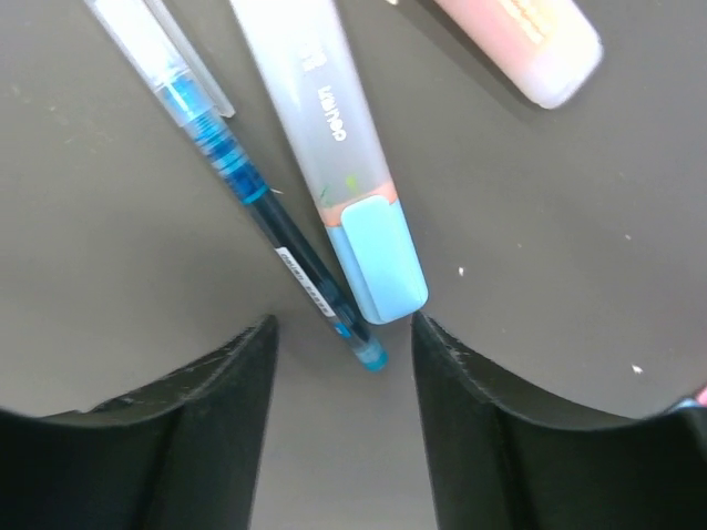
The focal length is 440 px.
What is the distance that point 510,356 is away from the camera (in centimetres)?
17.7

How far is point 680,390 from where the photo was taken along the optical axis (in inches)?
8.11

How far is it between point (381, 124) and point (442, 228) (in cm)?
4.1

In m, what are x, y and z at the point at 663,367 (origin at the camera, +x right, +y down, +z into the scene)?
(0.142, 0.047, 0.197)

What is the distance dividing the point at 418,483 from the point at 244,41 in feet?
0.628

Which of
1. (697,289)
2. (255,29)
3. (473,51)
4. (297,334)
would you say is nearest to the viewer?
(255,29)

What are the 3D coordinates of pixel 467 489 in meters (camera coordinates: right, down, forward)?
(0.020, 0.039, 0.075)

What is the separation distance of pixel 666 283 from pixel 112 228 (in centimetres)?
20.7

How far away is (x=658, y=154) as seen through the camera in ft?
0.497

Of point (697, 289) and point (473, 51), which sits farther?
point (697, 289)

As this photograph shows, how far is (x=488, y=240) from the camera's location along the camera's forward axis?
153 millimetres

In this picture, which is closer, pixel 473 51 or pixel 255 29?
pixel 255 29

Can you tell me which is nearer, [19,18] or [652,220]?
[19,18]

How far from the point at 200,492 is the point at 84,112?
10.1cm

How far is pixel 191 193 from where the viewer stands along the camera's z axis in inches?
5.07

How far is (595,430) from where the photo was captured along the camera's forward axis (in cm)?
4.1

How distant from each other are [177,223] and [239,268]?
0.077 ft

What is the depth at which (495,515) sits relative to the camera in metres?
0.067

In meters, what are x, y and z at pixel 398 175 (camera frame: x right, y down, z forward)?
(0.014, -0.028, 0.138)

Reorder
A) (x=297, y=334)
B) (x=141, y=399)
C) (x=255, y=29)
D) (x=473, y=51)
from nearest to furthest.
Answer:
(x=141, y=399) < (x=255, y=29) < (x=473, y=51) < (x=297, y=334)

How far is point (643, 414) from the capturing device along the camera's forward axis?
20.8 centimetres

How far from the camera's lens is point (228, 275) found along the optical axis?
0.464 ft

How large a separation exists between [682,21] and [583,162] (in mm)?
48
